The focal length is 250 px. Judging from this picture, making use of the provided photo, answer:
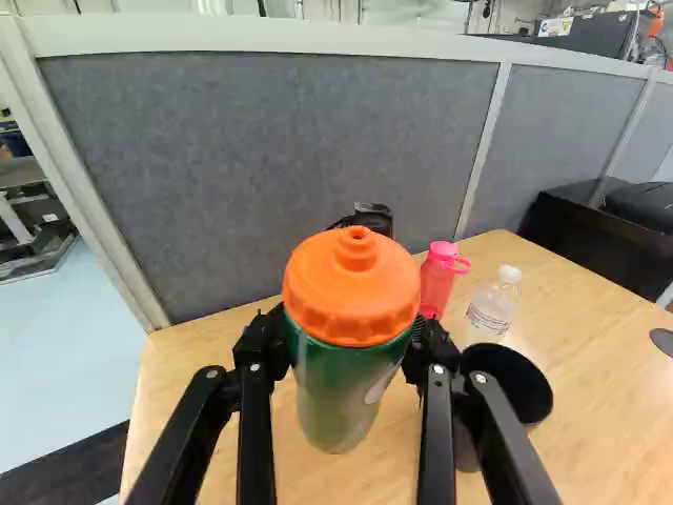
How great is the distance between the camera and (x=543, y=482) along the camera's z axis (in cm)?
7.8

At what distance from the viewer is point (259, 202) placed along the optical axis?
1.631 ft

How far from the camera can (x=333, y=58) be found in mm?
426

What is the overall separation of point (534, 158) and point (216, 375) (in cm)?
104.5

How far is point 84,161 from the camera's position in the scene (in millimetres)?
352

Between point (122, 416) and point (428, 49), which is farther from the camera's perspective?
point (122, 416)

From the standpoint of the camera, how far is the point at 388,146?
22.05 inches

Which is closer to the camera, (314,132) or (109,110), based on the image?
(109,110)

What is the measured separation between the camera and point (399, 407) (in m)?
0.39

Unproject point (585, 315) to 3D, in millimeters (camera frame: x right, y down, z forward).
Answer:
(532, 118, 546)

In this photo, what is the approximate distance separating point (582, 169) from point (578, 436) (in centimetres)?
107.2

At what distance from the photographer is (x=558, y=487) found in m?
0.30

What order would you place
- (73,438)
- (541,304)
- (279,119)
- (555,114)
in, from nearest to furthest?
(279,119), (541,304), (555,114), (73,438)

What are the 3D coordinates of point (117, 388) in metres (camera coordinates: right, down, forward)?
(-1.055, 0.583, 1.123)

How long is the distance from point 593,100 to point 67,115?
1.32 m

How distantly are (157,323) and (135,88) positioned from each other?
419 mm

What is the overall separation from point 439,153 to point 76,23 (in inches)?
26.05

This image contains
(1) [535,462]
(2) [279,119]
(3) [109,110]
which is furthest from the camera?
(2) [279,119]

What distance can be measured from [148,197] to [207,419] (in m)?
0.44

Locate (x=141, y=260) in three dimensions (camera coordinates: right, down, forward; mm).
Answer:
(-374, -3, 453)

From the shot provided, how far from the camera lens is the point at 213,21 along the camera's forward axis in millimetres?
333

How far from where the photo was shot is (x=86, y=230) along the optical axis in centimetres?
37.7

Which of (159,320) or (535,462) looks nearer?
(535,462)
